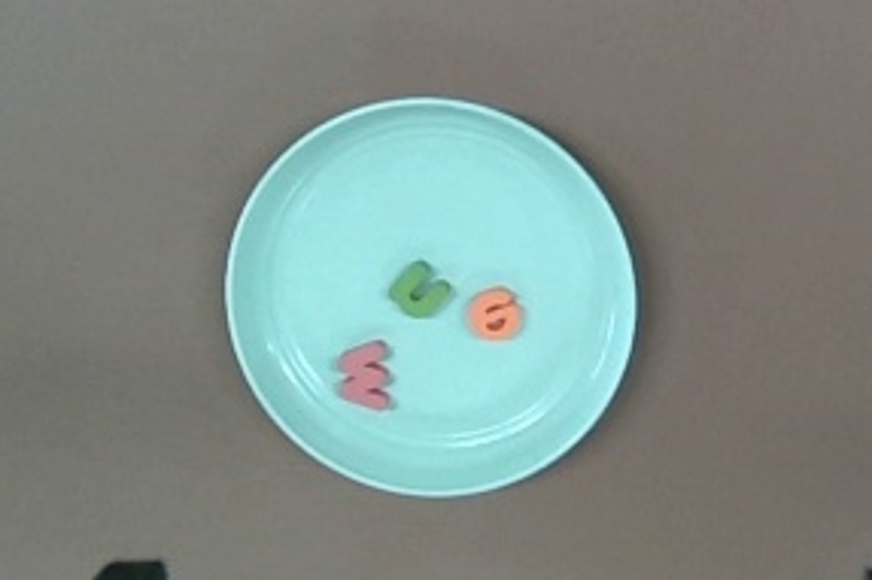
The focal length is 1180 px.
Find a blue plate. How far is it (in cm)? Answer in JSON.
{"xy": [445, 186], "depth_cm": 57.8}
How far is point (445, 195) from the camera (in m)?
0.58
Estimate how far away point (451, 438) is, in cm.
59.7
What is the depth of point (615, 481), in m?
0.60
